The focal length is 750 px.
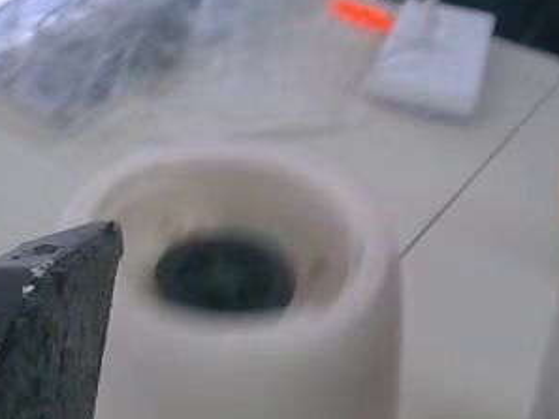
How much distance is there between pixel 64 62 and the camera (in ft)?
1.858

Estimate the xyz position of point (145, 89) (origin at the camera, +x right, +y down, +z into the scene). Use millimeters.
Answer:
(-109, -97, 598)

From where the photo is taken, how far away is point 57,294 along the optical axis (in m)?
0.078

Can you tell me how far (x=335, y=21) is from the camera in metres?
0.741

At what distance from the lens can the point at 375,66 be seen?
609 millimetres

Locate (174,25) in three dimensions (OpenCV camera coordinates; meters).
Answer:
(-0.086, -0.149, 0.596)

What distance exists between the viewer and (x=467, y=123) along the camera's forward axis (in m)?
0.601

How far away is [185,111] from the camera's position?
57.6 cm

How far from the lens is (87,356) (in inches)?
3.53

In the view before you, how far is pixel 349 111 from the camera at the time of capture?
59.8 cm

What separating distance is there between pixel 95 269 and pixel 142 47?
21.06 inches

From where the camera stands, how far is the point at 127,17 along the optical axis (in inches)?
23.79

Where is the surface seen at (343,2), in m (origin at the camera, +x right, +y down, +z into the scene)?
(0.064, -0.210, 0.749)
